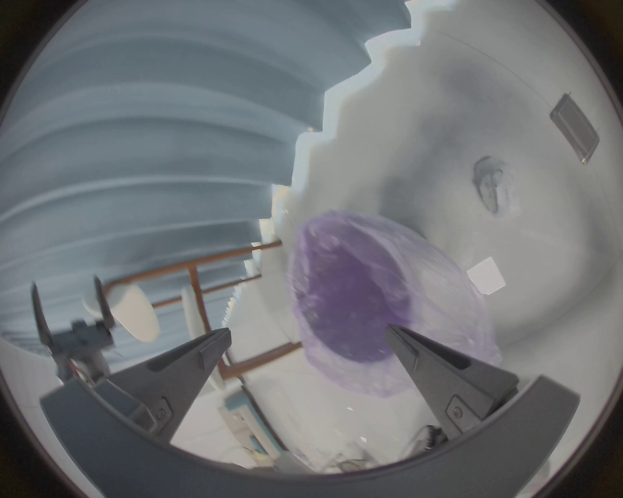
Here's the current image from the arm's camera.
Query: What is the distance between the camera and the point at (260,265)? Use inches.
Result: 37.1
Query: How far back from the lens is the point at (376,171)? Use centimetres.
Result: 38.1
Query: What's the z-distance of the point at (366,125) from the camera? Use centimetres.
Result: 36.2
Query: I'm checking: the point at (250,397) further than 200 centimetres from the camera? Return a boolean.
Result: true
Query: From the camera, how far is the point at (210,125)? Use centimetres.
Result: 32.9
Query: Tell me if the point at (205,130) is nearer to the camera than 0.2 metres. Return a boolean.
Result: false
